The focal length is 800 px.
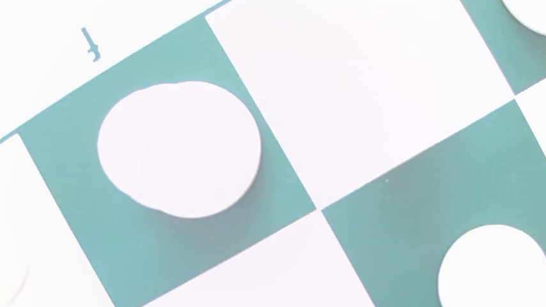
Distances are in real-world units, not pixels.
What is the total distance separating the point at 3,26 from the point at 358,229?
71 millimetres

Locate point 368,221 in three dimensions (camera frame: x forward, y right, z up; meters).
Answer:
(0.128, 0.016, -0.011)

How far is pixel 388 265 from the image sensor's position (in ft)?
0.418

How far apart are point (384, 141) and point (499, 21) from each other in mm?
29

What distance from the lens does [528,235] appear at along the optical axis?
12.6 centimetres

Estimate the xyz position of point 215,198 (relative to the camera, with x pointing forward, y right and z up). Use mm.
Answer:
(126, -9, -7)

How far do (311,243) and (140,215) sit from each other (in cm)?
2.8

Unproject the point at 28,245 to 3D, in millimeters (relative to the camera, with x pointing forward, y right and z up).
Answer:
(131, -42, -16)

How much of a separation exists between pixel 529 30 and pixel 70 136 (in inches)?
3.15

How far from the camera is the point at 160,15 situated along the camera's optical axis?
0.130m

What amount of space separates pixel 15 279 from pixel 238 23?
58mm

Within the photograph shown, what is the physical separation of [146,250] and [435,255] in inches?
1.88

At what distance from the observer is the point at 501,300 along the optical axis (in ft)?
0.406

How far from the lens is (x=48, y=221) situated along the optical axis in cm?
13.1

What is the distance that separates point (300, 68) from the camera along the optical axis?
0.129 m

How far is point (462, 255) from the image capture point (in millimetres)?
124

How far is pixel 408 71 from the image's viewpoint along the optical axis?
0.419 ft

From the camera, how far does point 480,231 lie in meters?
0.124
